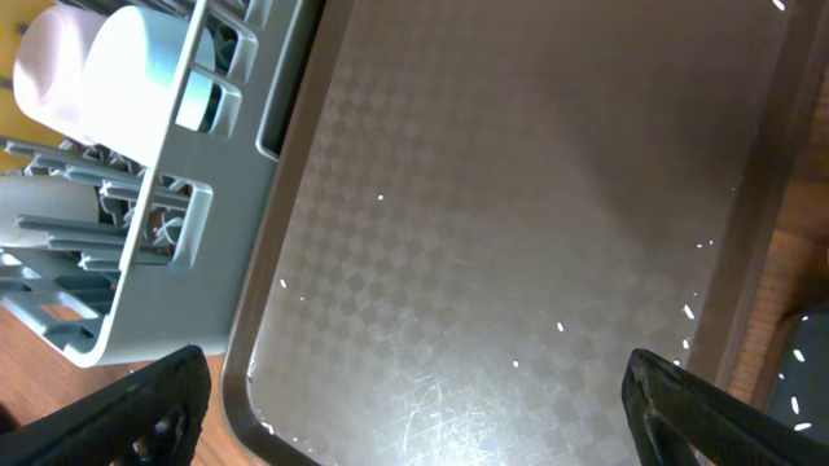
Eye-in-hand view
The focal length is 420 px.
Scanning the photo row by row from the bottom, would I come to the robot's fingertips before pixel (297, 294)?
Yes.
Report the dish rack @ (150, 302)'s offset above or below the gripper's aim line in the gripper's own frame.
It's 84 mm down in the gripper's frame.
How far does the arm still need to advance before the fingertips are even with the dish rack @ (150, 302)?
Around 155 mm forward.
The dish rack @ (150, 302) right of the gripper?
no
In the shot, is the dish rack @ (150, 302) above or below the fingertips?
The dish rack @ (150, 302) appears above the fingertips in the shot.
